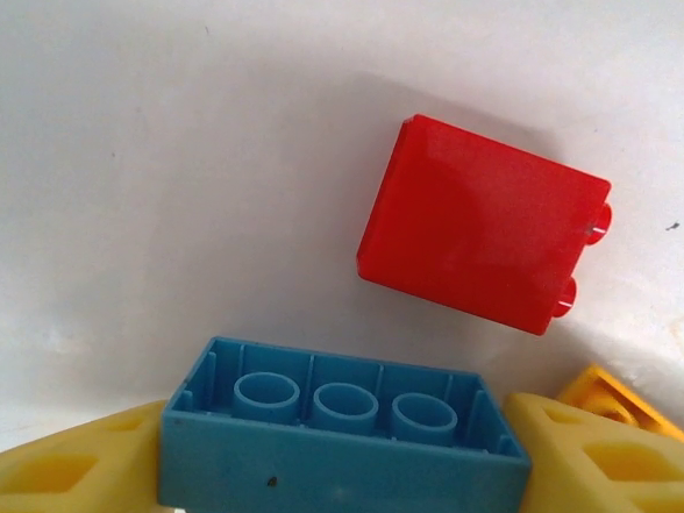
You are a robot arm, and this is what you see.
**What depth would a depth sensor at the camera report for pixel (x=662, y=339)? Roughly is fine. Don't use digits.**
Eleven centimetres.

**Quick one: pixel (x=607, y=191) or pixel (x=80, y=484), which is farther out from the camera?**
Pixel (x=607, y=191).

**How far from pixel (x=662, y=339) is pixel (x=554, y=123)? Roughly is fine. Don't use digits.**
Six centimetres.

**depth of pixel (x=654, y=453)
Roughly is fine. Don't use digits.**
Seven centimetres.

